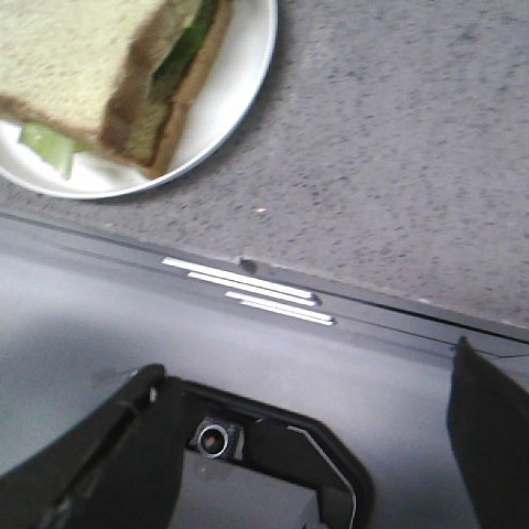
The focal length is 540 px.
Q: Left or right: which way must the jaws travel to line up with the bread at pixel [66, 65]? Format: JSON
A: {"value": "left"}
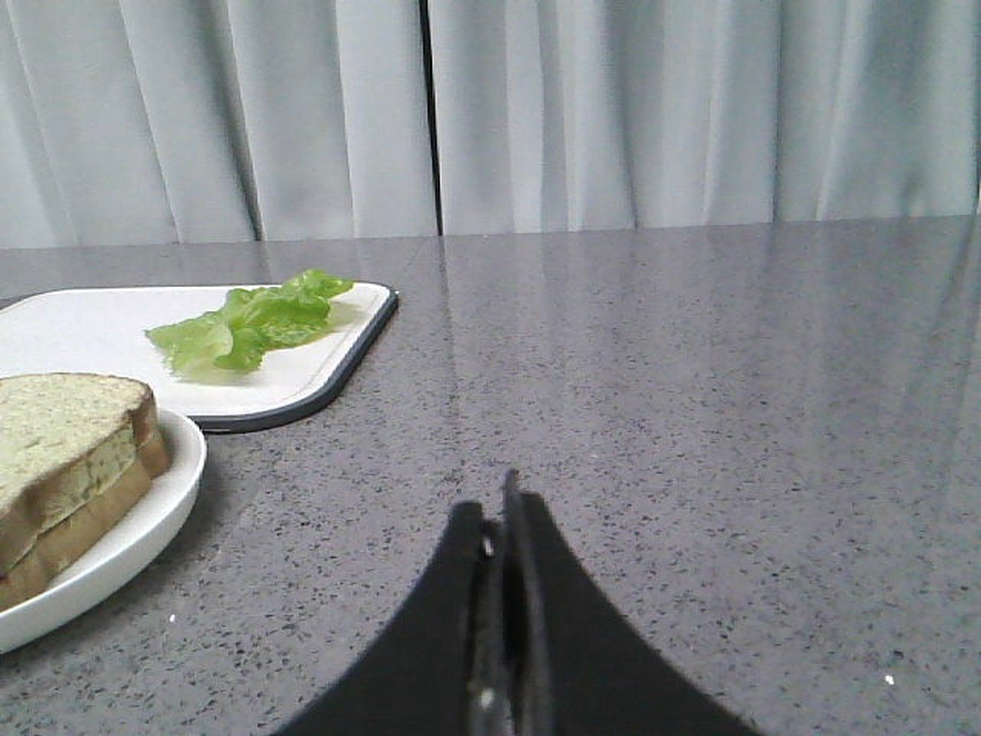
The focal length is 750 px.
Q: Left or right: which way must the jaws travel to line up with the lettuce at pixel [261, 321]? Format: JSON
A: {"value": "left"}
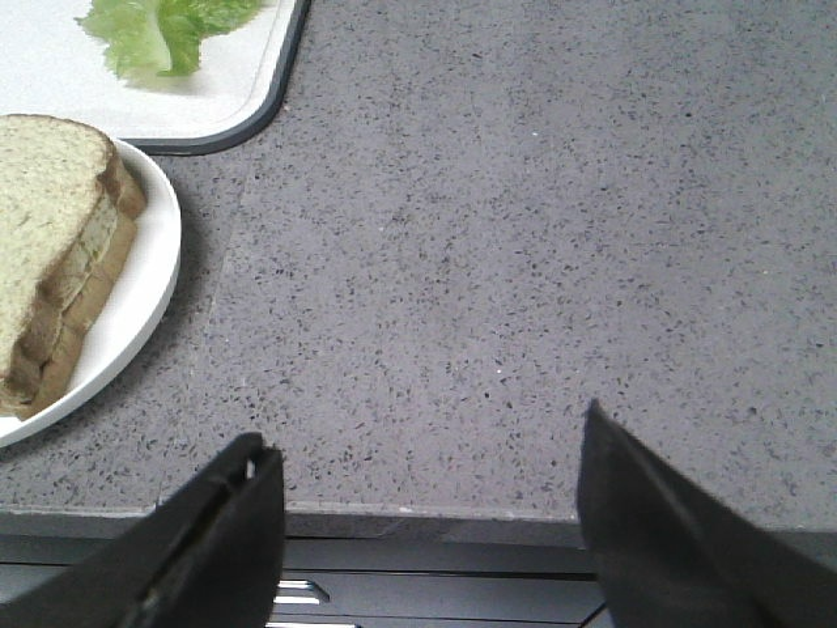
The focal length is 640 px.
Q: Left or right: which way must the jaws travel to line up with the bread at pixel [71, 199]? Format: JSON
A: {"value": "left"}
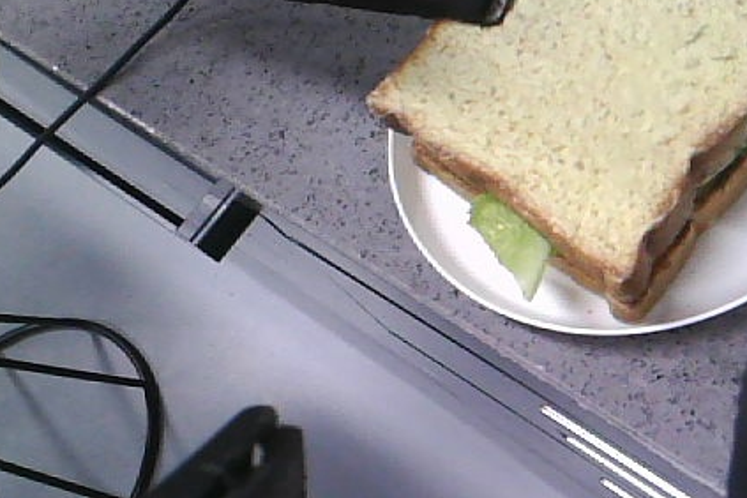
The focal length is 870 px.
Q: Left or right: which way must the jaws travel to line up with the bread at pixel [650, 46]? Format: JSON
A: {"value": "right"}
